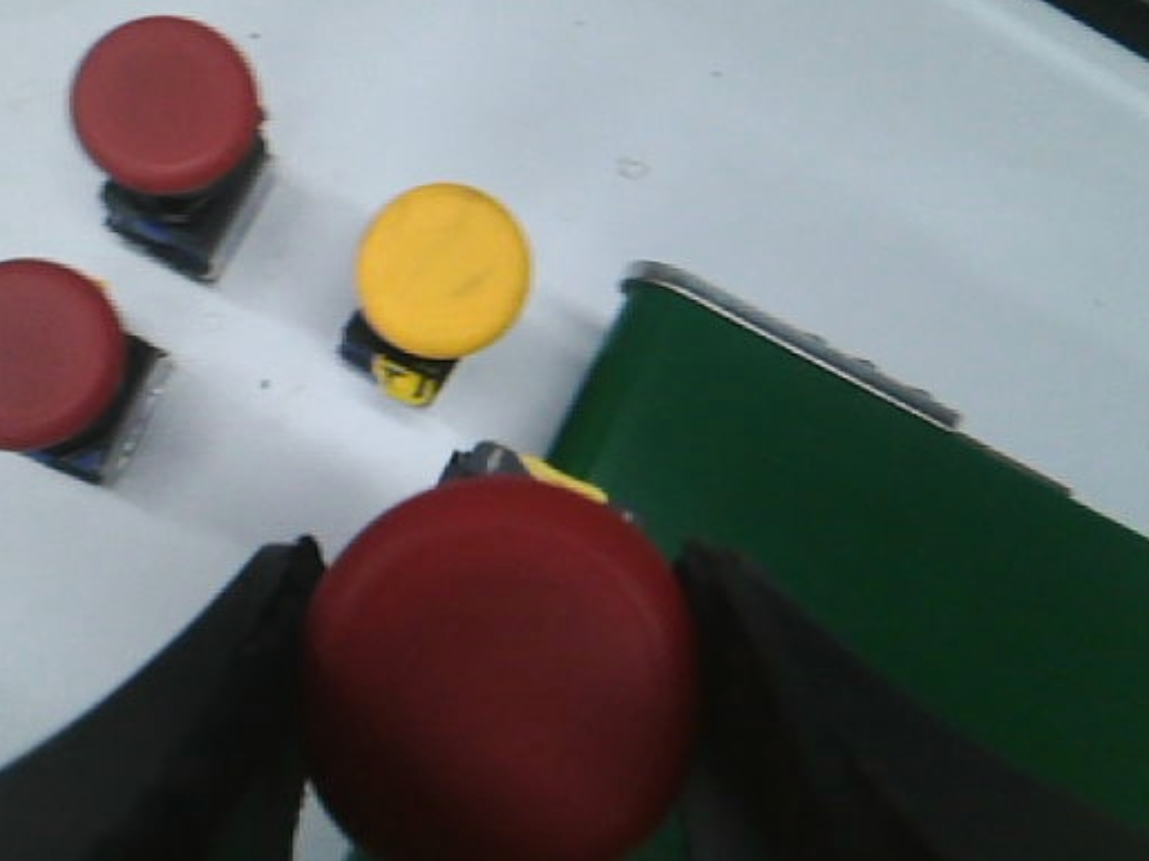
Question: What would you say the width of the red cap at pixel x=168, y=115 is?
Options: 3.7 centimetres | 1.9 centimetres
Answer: 3.7 centimetres

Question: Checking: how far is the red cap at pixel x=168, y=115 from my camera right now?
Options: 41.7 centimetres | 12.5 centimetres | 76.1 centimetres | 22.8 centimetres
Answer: 22.8 centimetres

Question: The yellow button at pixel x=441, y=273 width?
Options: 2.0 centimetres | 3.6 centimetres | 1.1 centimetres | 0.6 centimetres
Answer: 3.6 centimetres

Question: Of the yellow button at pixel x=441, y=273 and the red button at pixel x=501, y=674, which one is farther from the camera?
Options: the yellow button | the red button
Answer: the yellow button

